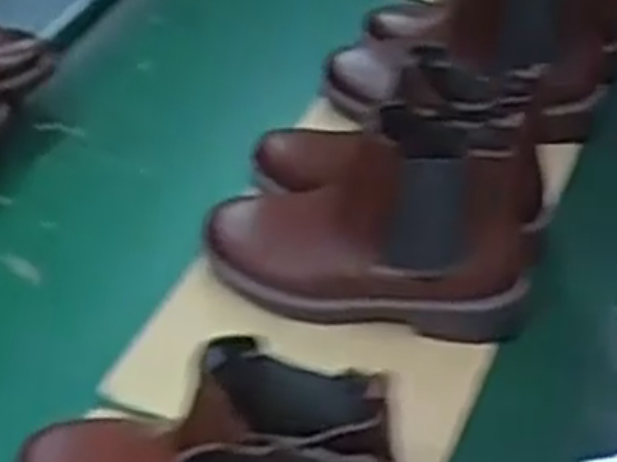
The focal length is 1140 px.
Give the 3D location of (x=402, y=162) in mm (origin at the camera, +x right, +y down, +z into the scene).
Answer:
(65, -46, 775)

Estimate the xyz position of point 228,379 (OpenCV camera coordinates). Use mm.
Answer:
(-44, 83, 642)

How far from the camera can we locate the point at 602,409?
2.563ft

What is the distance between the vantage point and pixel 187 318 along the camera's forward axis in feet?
2.818

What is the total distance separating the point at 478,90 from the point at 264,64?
45.2 cm

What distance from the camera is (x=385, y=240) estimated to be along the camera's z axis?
0.818 m

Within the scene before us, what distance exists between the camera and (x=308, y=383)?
62.7cm

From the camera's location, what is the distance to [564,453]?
0.748m

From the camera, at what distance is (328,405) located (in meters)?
0.628

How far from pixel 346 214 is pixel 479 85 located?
0.147 metres

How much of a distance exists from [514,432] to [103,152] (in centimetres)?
51.3

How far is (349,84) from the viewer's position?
3.521 ft

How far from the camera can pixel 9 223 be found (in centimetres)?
98.1

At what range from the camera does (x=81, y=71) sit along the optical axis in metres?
1.087

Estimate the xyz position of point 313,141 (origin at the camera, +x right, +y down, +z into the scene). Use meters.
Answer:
(0.005, -0.076, 0.973)

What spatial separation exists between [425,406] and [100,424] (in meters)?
0.221

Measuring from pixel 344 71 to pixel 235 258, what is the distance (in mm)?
265

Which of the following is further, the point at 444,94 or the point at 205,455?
the point at 444,94

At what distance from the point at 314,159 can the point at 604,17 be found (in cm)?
31.4
